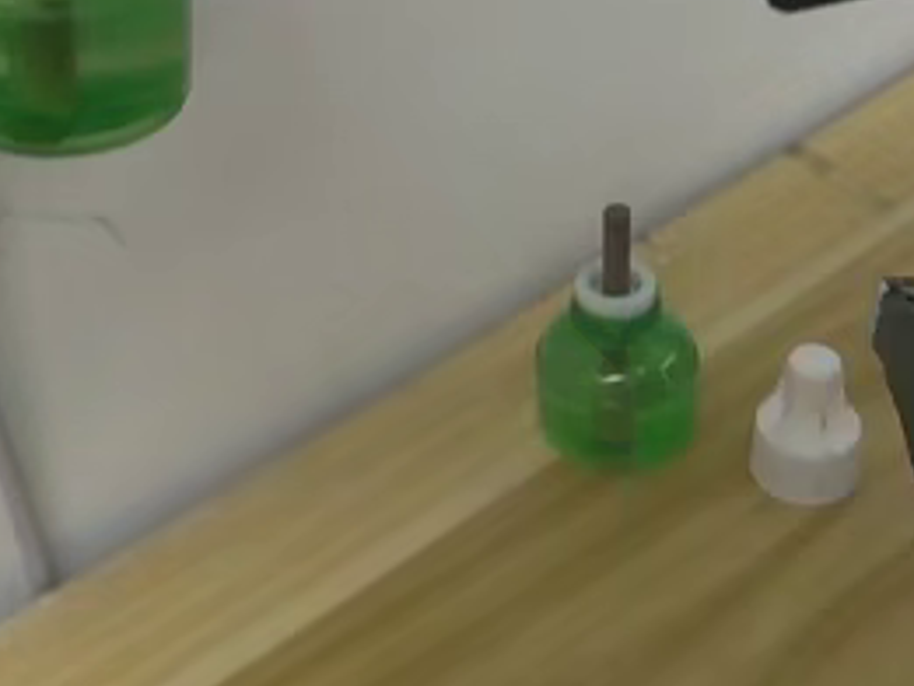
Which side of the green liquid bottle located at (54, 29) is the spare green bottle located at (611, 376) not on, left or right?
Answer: left
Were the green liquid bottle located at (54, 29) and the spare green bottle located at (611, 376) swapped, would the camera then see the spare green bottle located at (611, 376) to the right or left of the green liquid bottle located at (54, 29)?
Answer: left
